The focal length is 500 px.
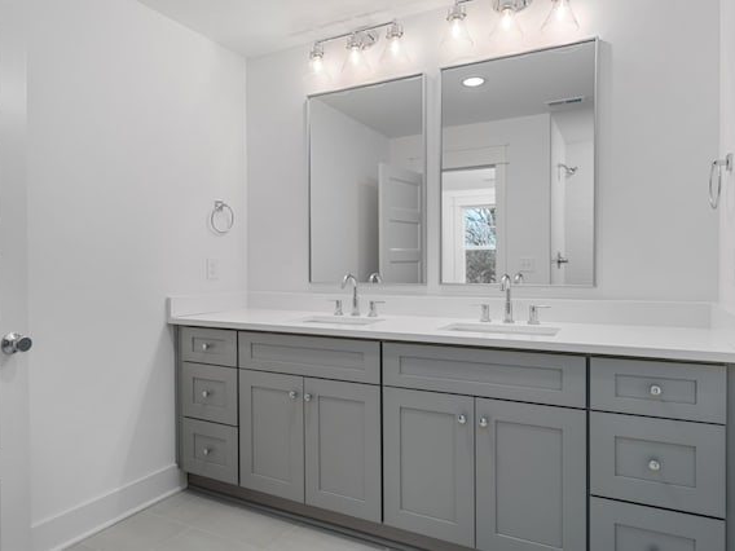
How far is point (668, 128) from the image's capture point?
6.63ft

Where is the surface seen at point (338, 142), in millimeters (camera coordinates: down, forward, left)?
(-741, 2798, 162)

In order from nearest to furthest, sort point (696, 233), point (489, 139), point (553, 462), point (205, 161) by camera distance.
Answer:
1. point (553, 462)
2. point (696, 233)
3. point (489, 139)
4. point (205, 161)

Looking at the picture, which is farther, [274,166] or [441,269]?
[274,166]

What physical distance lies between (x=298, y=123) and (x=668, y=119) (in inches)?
74.0

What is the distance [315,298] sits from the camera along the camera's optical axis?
2817 millimetres

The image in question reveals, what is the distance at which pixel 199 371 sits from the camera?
2.51 meters

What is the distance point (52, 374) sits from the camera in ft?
6.74

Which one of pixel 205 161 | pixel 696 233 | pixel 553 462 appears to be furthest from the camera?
pixel 205 161

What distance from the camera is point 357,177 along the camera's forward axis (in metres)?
2.71

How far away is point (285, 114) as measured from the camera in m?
2.96

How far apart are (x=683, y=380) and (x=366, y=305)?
1547mm

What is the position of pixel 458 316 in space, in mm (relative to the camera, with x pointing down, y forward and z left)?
(199, 2435, -445)

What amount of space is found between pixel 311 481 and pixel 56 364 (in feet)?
3.81

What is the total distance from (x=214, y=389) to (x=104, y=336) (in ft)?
1.81

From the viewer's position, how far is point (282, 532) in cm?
219

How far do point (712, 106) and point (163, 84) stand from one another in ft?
8.12

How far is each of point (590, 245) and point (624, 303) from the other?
28 cm

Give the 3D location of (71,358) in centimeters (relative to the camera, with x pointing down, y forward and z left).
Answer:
(35, 213, 125)

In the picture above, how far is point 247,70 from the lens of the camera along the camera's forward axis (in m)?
3.07

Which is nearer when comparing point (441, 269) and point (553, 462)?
point (553, 462)

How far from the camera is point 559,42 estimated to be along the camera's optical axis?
2225 millimetres
